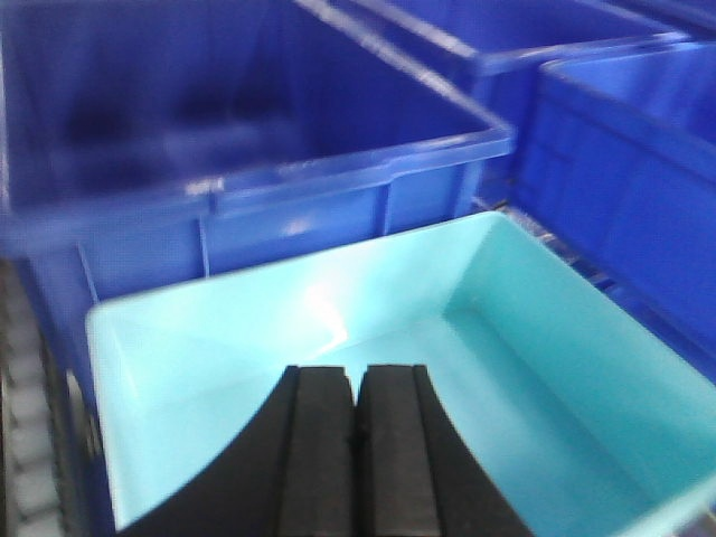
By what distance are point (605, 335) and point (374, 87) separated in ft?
1.08

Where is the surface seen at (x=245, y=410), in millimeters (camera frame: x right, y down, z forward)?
(-75, 126, 413)

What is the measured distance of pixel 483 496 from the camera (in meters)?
0.08

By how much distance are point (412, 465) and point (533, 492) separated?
34.0cm

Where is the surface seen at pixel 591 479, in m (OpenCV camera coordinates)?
(0.169, 0.164, 0.384)

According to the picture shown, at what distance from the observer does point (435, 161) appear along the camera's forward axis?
41.4 centimetres

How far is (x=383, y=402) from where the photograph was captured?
0.317ft

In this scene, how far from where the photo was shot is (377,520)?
7.1 centimetres

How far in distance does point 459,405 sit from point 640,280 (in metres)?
0.24

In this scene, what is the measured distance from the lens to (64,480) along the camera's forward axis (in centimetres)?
37.8

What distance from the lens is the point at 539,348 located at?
17.52 inches

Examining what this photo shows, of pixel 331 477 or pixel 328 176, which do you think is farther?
pixel 328 176

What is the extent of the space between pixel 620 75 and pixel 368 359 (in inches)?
17.74

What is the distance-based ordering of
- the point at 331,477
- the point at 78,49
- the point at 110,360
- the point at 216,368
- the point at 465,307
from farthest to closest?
the point at 78,49 > the point at 465,307 > the point at 216,368 > the point at 110,360 > the point at 331,477

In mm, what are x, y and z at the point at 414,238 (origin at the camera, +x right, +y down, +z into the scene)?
(53, -3, 431)

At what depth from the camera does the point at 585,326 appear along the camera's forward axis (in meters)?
0.40

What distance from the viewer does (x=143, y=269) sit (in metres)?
0.36

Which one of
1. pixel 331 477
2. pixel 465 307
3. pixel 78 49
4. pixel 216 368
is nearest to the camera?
pixel 331 477

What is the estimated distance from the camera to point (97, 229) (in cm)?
32.9

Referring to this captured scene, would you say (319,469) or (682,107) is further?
(682,107)

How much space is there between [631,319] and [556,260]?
67 millimetres

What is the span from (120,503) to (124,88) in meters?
0.58

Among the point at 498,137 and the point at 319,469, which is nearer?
the point at 319,469
